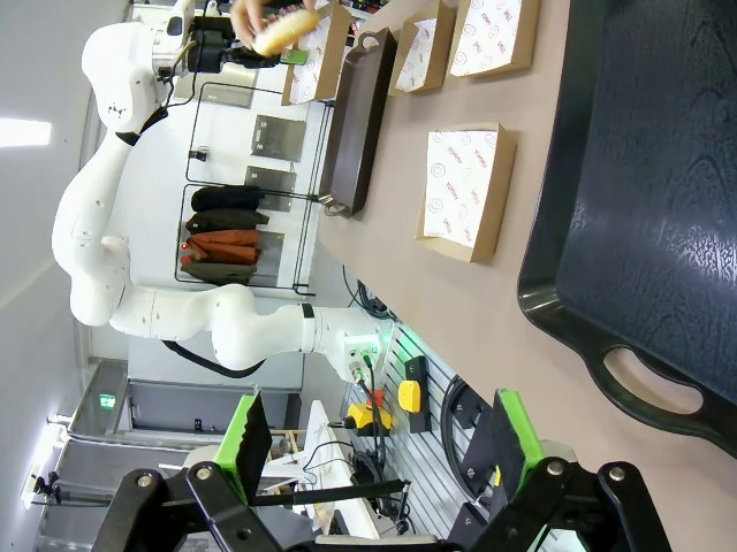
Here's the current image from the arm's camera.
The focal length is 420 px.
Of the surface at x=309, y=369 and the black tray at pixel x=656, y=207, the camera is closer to the black tray at pixel x=656, y=207.
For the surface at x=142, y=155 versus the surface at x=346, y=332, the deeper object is the surface at x=142, y=155.
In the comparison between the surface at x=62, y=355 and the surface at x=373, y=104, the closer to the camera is the surface at x=373, y=104.
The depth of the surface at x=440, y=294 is 51.6cm.
